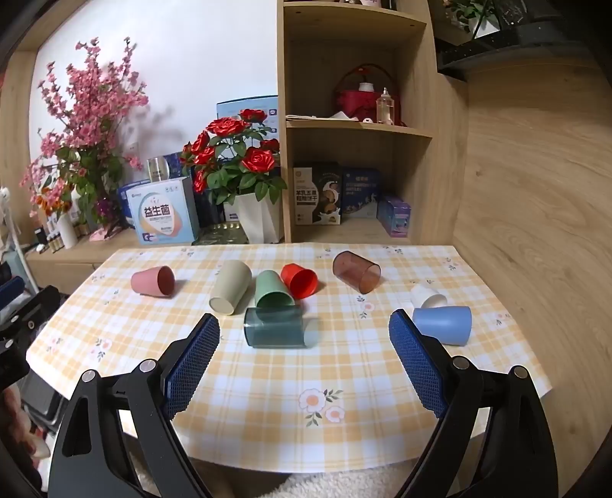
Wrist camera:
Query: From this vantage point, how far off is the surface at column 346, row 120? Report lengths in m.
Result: It's roughly 0.512 m from the lens.
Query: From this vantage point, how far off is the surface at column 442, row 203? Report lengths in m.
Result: It's roughly 0.622 m from the lens.
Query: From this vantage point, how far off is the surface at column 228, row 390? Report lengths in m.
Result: It's roughly 0.297 m from the lens.
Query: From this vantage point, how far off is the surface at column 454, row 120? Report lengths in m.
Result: It's roughly 0.495 m from the lens.
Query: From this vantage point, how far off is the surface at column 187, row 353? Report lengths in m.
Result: It's roughly 0.078 m from the lens.
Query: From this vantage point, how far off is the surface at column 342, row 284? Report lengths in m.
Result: It's roughly 0.531 m from the lens.
